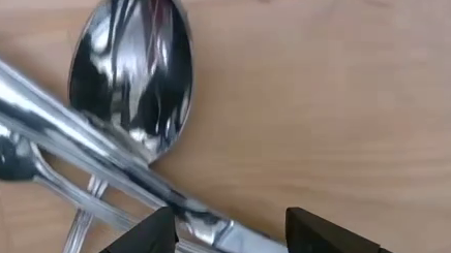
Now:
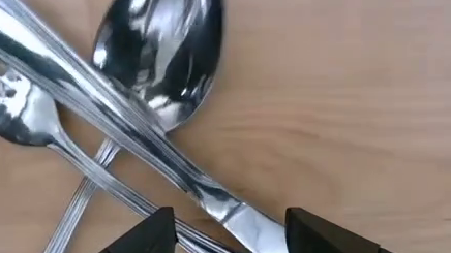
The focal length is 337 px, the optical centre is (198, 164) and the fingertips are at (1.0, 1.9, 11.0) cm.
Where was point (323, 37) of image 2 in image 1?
[307, 87]
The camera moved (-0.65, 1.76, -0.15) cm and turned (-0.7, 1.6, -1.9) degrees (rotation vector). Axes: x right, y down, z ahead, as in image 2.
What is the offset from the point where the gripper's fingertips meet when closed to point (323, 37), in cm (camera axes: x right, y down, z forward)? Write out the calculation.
Same point in image 1: (307, 87)
Lens distortion: small
Corrected for the turn = (307, 87) rotated by (0.7, -1.6, 1.9) degrees = (300, 87)
Disparity in y = 87 − 37 = 50 px
Pixels from centre = 87 − 164 = -77 px
Depth = (focal length × move down − pixels from centre × move ahead) ÷ disparity = (337 × 1.76 − (-77) × (-0.15)) ÷ 50 = (593.12 − 11.55) ÷ 50 = 581.57 ÷ 50 = 11.6 cm
Right of the camera = (x − centre x) × depth ÷ focal length = (323 − 198) × 11.6 ÷ 337 = 4.3 cm
Down from the camera = (y − centre y) × depth ÷ focal length = (37 − 164) × 11.6 ÷ 337 = -4.4 cm
From the fingertips = (right, down, depth) − fingertips = (4.3, -4.4, 11.6) − (1.0, 1.9, 11.0) = (3.3, -6.3, 0.6) cm
Would the fingertips close on that exact spot? no
